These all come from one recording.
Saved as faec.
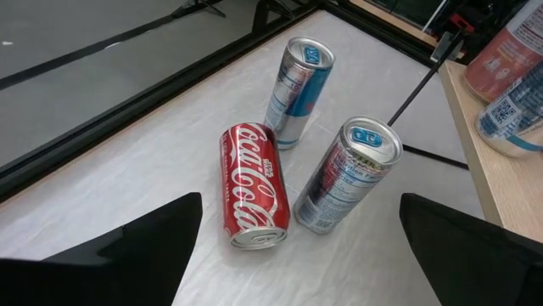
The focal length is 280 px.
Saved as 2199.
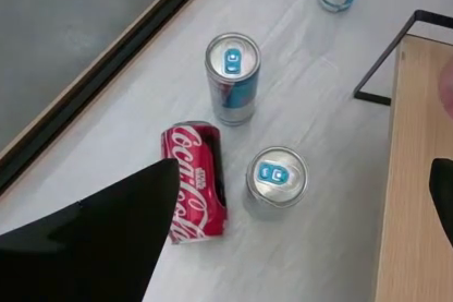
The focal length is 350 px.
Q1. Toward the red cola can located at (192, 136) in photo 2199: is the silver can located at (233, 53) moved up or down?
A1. down

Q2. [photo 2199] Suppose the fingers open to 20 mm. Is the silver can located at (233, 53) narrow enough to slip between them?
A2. no

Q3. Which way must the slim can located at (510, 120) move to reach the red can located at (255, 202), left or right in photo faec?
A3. left

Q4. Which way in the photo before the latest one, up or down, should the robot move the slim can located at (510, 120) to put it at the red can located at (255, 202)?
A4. down

